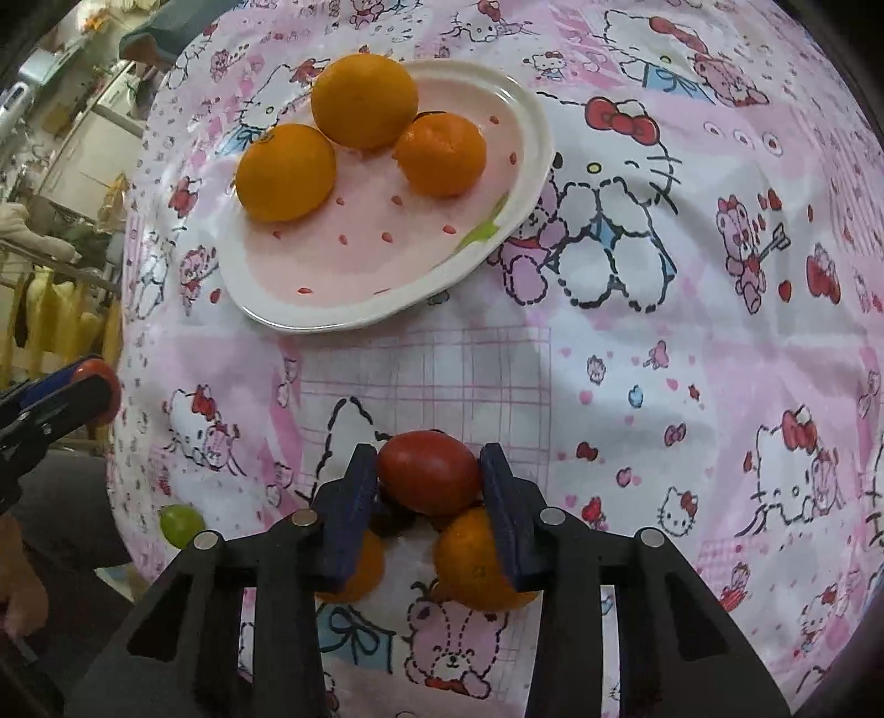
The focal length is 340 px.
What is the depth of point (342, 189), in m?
0.181
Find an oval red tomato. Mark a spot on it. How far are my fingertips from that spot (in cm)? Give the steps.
Where the fingertips would meet: at (431, 461), depth ≈ 12.9 cm
Oval red tomato: at (425, 469), depth ≈ 11.0 cm
Forward = object depth − fingertip depth = 11.0 − 12.9 = -1.9 cm
Right of the fingertips ≈ -0.2 cm
Down from the fingertips ≈ -0.3 cm
Distance = √(forward² + right² + down²) = √((-1.9)² + (-0.2)² + (-0.3)²) = 1.9 cm
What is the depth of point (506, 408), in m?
0.127
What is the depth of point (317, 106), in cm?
14.6
